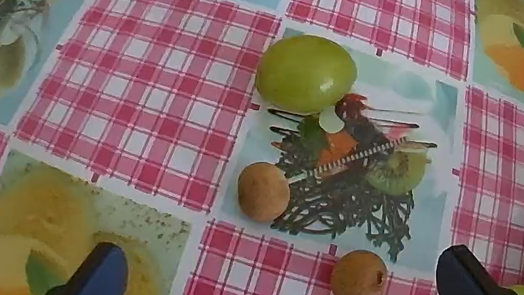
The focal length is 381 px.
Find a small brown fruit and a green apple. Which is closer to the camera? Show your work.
Small brown fruit: pixel (358, 279), depth ≈ 15.2 cm
Green apple: pixel (305, 73), depth ≈ 17.6 cm
Comparison: 15.2 < 17.6
Answer: small brown fruit
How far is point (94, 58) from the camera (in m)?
0.20
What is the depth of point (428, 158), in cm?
19.9
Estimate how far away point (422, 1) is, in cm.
23.9
